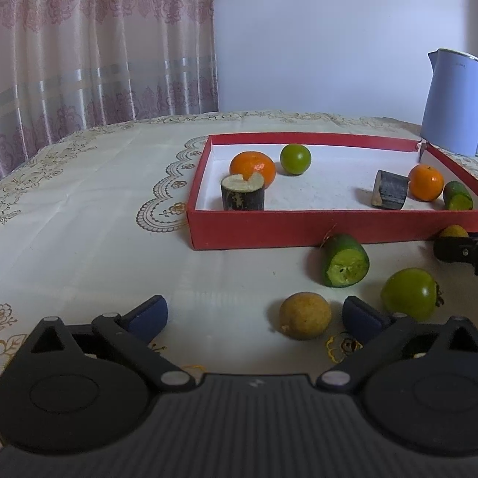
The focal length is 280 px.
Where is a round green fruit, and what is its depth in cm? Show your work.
Pixel: (295, 158)
Opposite edges: (279, 159), (311, 159)
Apparent span = 311 − 279 = 32 px
True span ≈ 3.4 cm
Distance from the camera = focal length × true span ÷ apparent span = 280 × 3.4 ÷ 32 = 29.8 cm
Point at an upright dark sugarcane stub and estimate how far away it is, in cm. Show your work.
Pixel: (242, 193)
Opposite edges: (221, 191), (264, 191)
Apparent span = 264 − 221 = 43 px
True span ≈ 3.2 cm
Distance from the camera = focal length × true span ÷ apparent span = 280 × 3.2 ÷ 43 = 20.8 cm
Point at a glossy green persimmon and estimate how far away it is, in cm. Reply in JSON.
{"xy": [410, 293], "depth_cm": 12.9}
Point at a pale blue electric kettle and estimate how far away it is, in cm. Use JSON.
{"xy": [455, 107], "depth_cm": 41.0}
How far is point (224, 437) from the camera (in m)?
0.041
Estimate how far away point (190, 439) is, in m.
0.040
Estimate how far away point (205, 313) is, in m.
0.149
